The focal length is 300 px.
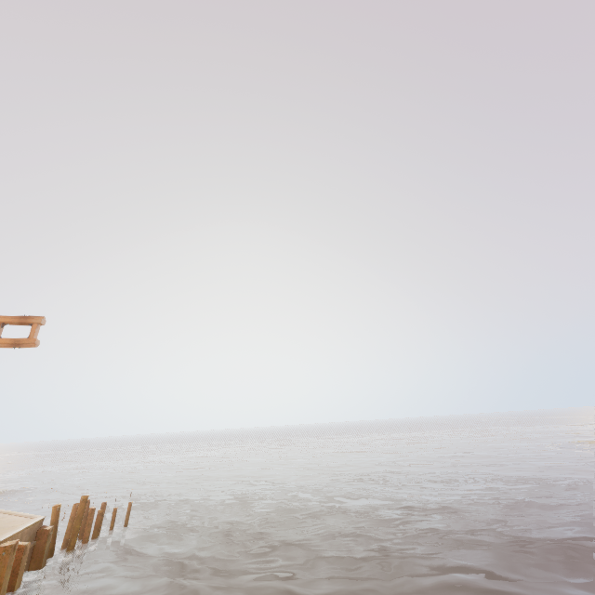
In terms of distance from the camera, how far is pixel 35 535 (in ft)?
37.1

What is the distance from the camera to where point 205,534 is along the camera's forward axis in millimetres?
16250

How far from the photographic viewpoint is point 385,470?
105 ft

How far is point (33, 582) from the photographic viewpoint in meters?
10.7

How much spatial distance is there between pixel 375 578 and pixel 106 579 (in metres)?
10.5

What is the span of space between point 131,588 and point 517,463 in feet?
120

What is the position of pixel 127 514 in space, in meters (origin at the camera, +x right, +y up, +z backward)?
(-8.52, -10.91, -14.95)

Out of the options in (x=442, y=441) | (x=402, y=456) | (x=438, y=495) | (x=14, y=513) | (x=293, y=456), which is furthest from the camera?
(x=442, y=441)

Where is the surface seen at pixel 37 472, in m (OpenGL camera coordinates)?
(-45.34, -30.58, -51.91)

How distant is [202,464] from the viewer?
48.8 meters

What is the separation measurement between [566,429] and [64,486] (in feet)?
342

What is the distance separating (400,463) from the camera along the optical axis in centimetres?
3662

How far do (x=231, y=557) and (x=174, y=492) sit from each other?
18.4m

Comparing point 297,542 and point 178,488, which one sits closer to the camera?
point 297,542

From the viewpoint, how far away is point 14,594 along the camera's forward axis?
30.9ft

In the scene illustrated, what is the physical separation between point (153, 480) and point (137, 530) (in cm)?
2140

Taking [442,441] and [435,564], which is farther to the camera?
[442,441]

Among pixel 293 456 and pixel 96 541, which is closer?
pixel 96 541

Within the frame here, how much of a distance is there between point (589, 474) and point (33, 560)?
3669cm

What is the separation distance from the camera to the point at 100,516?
13.7m

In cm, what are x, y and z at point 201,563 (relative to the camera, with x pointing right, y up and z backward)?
(-410, -1136, -1269)

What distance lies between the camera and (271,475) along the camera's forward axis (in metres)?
33.8

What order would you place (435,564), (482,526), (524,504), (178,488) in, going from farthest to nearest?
(178,488)
(524,504)
(482,526)
(435,564)
